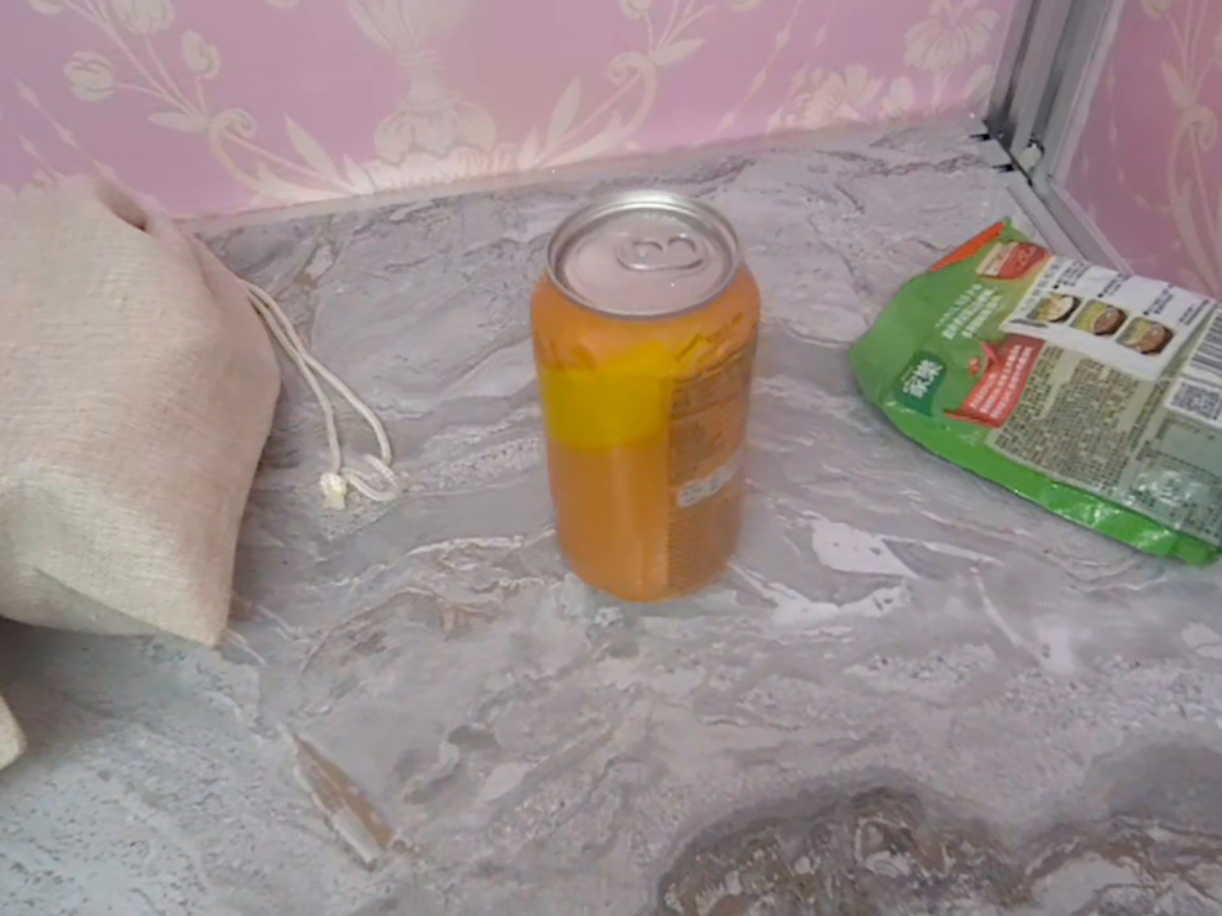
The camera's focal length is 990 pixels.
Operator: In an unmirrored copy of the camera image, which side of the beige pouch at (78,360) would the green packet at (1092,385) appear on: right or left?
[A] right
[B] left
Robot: [A] right
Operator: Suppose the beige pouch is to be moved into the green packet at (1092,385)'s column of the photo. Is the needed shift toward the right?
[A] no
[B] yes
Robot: [B] yes
